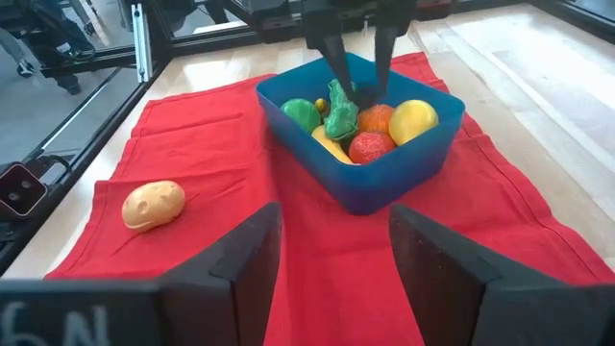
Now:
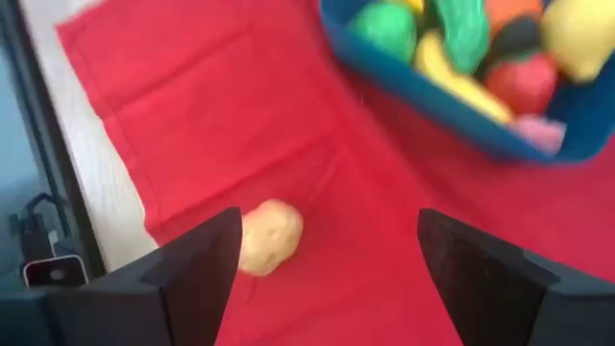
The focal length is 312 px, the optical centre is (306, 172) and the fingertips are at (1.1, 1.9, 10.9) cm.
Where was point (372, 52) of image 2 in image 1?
[285, 120]
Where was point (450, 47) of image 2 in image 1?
[327, 123]
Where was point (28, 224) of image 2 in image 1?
[42, 160]
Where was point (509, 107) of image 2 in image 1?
[351, 161]
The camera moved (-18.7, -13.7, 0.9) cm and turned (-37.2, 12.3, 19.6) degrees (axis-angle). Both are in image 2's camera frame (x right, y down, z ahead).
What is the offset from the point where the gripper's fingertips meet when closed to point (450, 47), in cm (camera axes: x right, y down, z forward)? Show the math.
Same point in image 1: (327, 123)
Lens distortion: small
With the camera's turn undone = (327, 123) rotated by (37.2, -12.3, -19.6) degrees = (180, -144)
Disparity in x = 180 - 450 = -270 px
Pixels from centre = 180 - 306 = -126 px
Depth = (focal length * move right - pixels from centre * move ahead) / disparity = (312 * (-18.7) - (-126) * 0.9) / (-270) = (-5834.4 - (-113.4)) / (-270) = -5721 / (-270) = 21.2 cm
Right of the camera ~ 9.9 cm
Down from the camera ~ -8.6 cm
From the fingertips = (right, down, depth) - fingertips = (9.9, -8.6, 21.2) - (1.1, 1.9, 10.9) = (8.8, -10.5, 10.3) cm
If I closed now, would that point be between the fingertips? no
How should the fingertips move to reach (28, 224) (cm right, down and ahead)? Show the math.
Same point in image 1: (42, 160)
Lens distortion: small
With the camera's turn undone = (42, 160) rotated by (37.2, -12.3, -19.6) degrees = (-195, 51)
Disparity in x = -195 - 28 = -223 px
Pixels from centre = -195 - 306 = -501 px
Depth = (focal length * move right - pixels from centre * move ahead) / disparity = (312 * (-18.7) - (-501) * 0.9) / (-223) = (-5834.4 - (-450.9)) / (-223) = -5383.5 / (-223) = 24.1 cm
Right of the camera ~ -21.8 cm
Down from the camera ~ 4.1 cm
From the fingertips = (right, down, depth) - fingertips = (-21.8, 4.1, 24.1) - (1.1, 1.9, 10.9) = (-22.9, 2.2, 13.2) cm
If I closed now, would that point be between the fingertips? no
